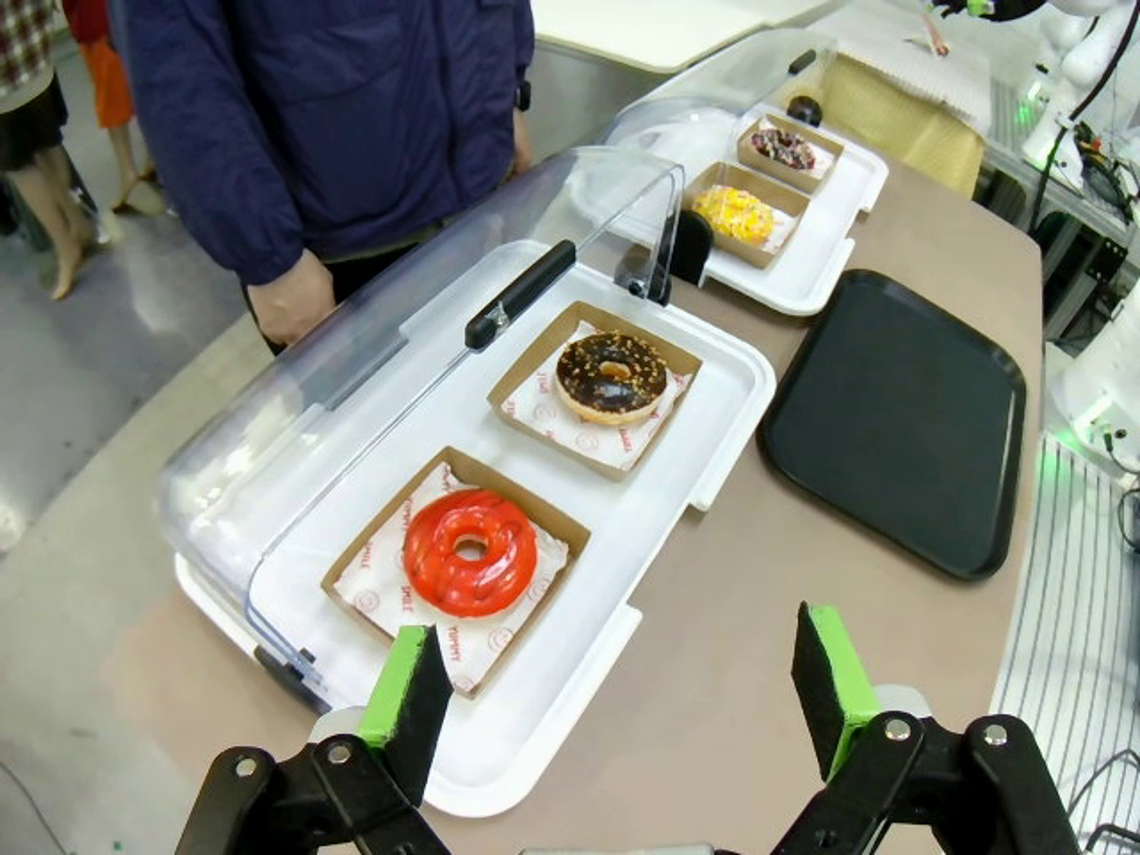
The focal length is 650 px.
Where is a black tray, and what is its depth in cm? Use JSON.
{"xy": [896, 414], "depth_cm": 58.5}
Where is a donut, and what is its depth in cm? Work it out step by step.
Pixel: (460, 586)
Endpoints: (403, 553), (535, 553)
Span in pixels = 535 - 403 = 132 px
Physical span ≈ 8.9 cm
Distance from the camera = focal length × physical span / span in pixels = 650 × 8.9 / 132 = 43.8 cm
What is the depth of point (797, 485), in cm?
52.1
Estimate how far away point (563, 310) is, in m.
0.563
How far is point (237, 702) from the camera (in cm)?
38.0
